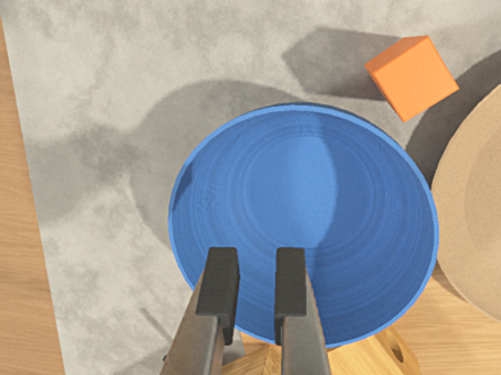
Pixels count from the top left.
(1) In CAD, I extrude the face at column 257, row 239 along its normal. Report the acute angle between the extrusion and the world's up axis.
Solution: 45°
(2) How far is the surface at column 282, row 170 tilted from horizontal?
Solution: 0°
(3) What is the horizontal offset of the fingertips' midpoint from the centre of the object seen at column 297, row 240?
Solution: 3.0 centimeters
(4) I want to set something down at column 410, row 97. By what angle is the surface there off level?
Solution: 0°
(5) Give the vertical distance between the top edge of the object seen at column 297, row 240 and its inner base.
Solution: 6.6 centimeters
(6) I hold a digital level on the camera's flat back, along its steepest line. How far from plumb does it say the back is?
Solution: 65°
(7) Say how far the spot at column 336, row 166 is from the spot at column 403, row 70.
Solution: 9.7 centimeters
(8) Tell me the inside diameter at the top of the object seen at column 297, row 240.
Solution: 14.3 centimeters
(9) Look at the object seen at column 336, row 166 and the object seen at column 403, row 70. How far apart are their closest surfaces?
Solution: 0.9 centimeters
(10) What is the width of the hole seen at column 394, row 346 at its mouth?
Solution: 2.3 centimeters
